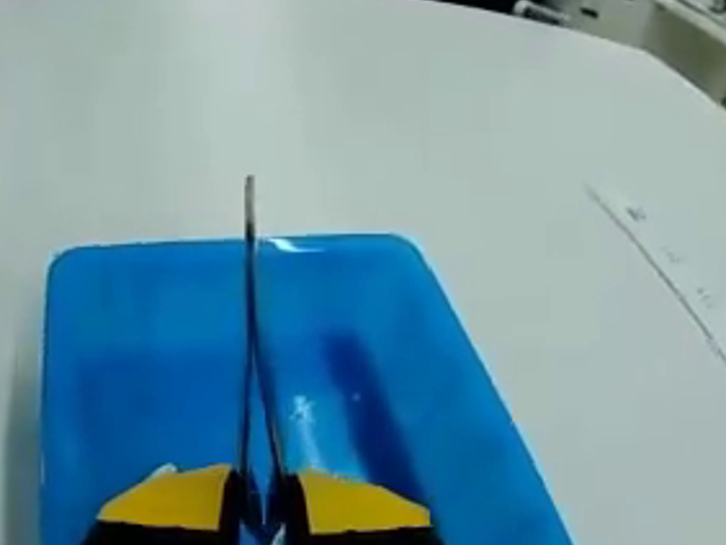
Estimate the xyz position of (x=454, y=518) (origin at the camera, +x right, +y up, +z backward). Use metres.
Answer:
(0.031, -0.077, -0.158)

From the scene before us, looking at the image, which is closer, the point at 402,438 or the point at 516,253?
the point at 402,438

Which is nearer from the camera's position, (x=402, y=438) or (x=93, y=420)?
(x=93, y=420)

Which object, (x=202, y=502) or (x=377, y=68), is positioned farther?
(x=377, y=68)

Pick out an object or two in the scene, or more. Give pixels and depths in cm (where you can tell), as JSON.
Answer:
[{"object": "blue container", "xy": [346, 361], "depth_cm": 20.9}, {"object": "tweezers", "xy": [248, 332]}]

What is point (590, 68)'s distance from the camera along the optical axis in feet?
2.16

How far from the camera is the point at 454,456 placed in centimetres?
16.1

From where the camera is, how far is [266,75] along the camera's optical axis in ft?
1.28

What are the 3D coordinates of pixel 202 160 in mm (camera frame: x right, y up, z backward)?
(-89, 63, -290)

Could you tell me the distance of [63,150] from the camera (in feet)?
0.87

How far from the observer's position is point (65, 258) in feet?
0.48

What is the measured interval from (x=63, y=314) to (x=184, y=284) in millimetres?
42

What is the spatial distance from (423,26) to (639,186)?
1.048 ft

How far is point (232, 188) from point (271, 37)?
24.9 centimetres

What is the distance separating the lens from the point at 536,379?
23.4 centimetres

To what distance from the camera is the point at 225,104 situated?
0.34 meters

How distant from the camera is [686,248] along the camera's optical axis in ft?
1.18

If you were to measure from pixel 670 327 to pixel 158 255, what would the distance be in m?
0.28
